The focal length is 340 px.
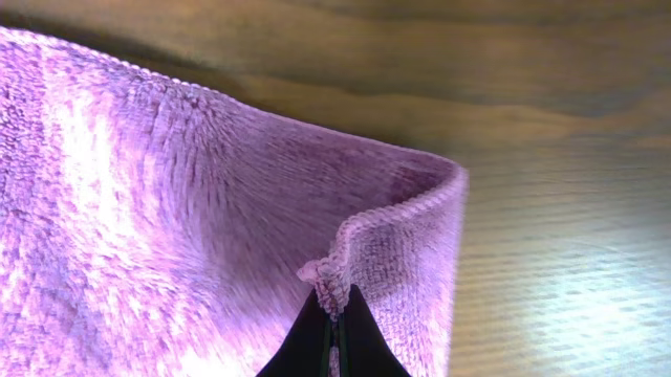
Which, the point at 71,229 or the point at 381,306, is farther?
the point at 381,306

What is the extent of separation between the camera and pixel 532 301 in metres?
0.161

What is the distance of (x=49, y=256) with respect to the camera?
112mm

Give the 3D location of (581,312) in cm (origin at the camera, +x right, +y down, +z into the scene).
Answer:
(12.5, 6.3, 16.8)

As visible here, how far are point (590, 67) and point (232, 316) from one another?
0.596 ft

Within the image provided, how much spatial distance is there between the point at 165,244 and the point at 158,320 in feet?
0.095

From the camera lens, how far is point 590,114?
0.150m

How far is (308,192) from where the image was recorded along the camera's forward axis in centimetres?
12.7

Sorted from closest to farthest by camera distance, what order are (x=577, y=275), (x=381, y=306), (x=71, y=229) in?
(x=71, y=229), (x=381, y=306), (x=577, y=275)

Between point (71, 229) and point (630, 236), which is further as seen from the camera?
point (630, 236)

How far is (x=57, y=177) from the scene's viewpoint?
0.109m

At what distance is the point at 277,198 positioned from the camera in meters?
0.126

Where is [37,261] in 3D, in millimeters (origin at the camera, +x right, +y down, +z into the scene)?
(-97, 25, 111)

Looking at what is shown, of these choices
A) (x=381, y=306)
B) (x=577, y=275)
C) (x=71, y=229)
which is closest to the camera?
(x=71, y=229)

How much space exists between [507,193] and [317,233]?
3.38 inches

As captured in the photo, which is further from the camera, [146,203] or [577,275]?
[577,275]

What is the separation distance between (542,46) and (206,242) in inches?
6.12

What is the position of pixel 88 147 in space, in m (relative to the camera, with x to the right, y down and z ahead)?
(-0.079, -0.013, 0.110)

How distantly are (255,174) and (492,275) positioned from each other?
114 millimetres

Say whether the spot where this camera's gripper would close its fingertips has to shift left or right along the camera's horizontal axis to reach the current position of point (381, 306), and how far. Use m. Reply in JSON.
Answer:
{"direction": "right", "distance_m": 0.019}

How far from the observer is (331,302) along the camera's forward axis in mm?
80

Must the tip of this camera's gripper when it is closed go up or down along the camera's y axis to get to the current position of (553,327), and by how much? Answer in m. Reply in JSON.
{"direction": "down", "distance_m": 0.035}

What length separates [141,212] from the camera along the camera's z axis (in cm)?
11.6

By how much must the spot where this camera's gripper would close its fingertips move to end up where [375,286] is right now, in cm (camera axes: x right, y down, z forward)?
(1.7, 0.3, 3.6)

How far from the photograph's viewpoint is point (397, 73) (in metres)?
0.129

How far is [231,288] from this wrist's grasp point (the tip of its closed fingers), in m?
0.050

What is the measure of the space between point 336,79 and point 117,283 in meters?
0.106
